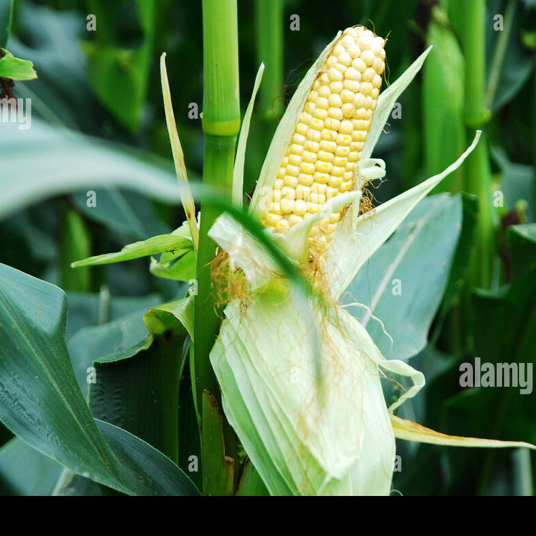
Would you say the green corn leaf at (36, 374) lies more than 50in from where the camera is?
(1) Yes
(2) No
2
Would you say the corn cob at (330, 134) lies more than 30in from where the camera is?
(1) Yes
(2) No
2
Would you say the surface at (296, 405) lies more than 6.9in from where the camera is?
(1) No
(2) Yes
2
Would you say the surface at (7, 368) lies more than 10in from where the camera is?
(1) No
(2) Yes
2
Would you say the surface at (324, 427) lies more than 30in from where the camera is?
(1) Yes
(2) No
2
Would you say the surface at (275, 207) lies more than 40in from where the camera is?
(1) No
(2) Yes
1
